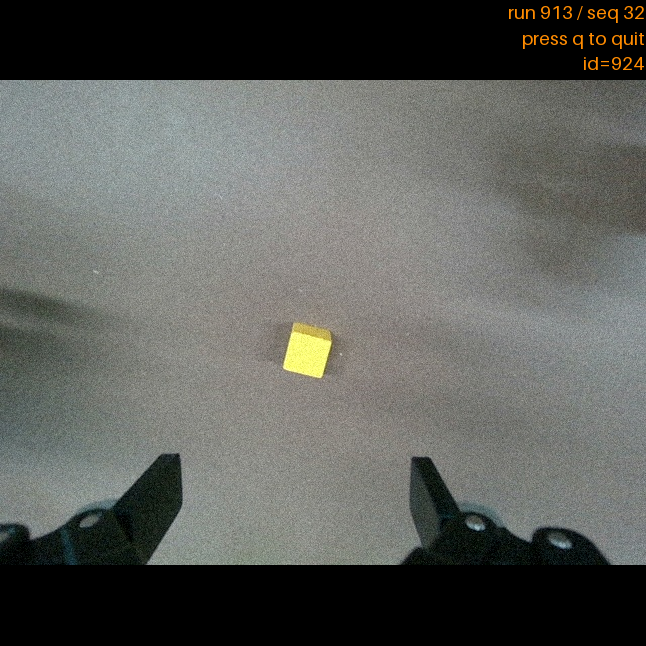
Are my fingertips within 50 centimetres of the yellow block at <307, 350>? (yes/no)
Yes.

